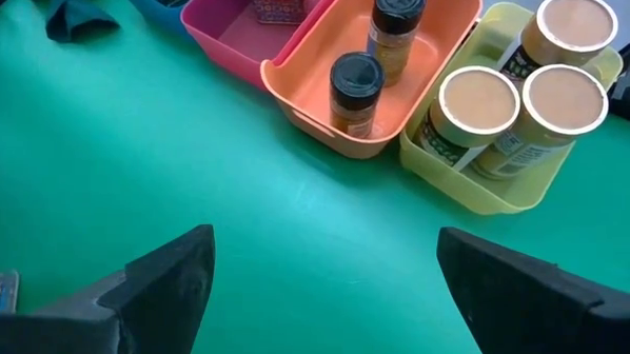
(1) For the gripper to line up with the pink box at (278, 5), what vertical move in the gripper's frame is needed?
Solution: 10.9 cm up
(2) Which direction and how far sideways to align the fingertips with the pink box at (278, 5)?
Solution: 3.4 cm to the left
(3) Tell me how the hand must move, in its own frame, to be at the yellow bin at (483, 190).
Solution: 14.3 cm to the right; 5.0 cm down; 16.6 cm forward
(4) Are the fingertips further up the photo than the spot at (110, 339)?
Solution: Yes
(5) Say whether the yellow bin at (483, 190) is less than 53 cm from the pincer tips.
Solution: Yes
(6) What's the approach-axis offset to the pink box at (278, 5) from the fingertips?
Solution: Approximately 34.9 cm
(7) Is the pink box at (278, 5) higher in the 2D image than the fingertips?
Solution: Yes
